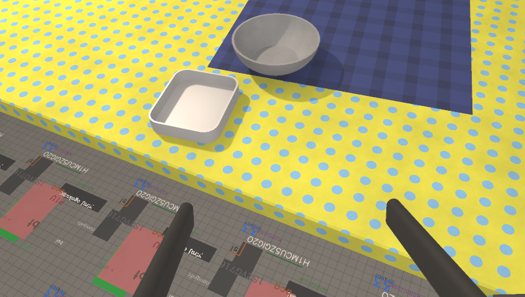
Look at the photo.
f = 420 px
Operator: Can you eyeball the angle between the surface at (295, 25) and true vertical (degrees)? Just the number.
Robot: 20
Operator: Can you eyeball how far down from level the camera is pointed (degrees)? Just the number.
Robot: 50
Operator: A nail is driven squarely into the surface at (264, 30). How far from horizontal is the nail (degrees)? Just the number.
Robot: 33
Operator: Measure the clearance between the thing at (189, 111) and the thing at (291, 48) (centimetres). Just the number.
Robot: 2.3
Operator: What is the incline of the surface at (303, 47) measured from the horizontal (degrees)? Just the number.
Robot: 44
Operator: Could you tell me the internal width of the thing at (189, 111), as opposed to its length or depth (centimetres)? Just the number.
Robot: 8.0
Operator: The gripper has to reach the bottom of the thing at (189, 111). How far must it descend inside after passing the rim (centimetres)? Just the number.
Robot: 1.6
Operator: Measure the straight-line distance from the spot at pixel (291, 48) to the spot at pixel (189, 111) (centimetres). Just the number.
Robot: 17.1
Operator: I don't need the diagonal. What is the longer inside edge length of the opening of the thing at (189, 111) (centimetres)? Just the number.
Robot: 9.3
